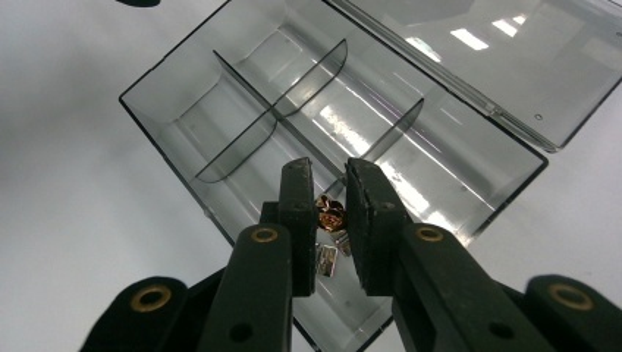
Report the depth value at the surface at (574,38).
a) 19cm b) 59cm c) 33cm
=> a
What's the z-distance of the small silvery tag near (327,261) from the camera?
a) 31cm b) 18cm c) 6cm d) 10cm
=> b
Let me know whether the surface at (257,147) is farther from the camera than 10cm.
a) Yes b) No
=> a
How far away from the viewer does the surface at (30,78) sit?
a) 26cm b) 56cm
=> a
Which of the surface at (423,24) or the surface at (511,222) is the shorter distance from the camera?
a) the surface at (511,222) b) the surface at (423,24)
=> a
What depth would a depth sensor at the camera report for the surface at (280,119)?
a) 9cm b) 19cm c) 40cm d) 4cm
=> b
